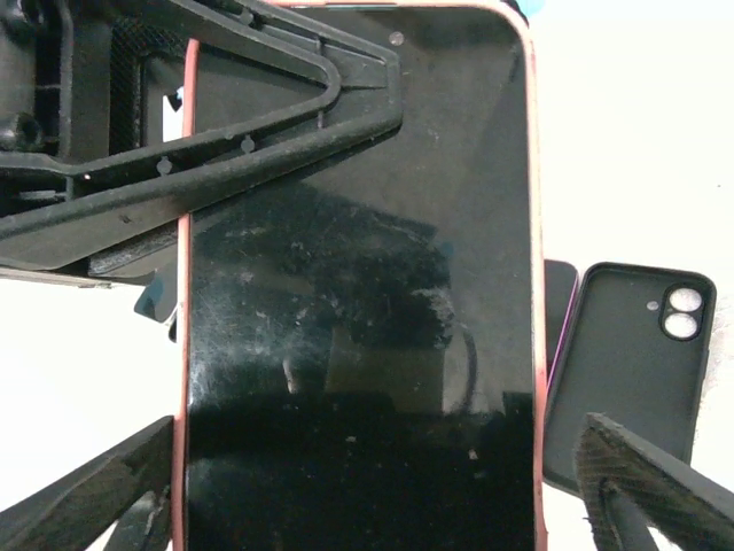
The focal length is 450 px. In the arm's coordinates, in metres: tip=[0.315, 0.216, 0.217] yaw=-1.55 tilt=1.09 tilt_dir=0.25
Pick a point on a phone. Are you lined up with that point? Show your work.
Phone: pixel (356, 287)
Spot straight below the gripper: (381, 440)
Offset right in the picture ~ 0.005 m, after correcting for the viewing angle (in raw pixels, the point is left of the landing spot)
Offset up in the picture ~ 0.025 m
Picture right, in the arm's axes = (cos(yaw), sin(yaw)) = (cos(-1.55), sin(-1.55)) = (0.021, -1.000)
Picture up, in the arm's axes = (-sin(yaw), cos(yaw)) = (1.000, 0.021)
Move = offset right * picture right + offset up * picture up = 0.005 * (0.021, -1.000) + 0.025 * (1.000, 0.021) = (0.025, -0.004) m
New position = tip + move = (0.315, 0.216) + (0.025, -0.004) = (0.340, 0.212) m
Distance to move = sqrt(0.025**2 + (-0.004)**2) = 0.025 m
Lined up (within 0.02 m)? 0.025 >= 0.02, so no
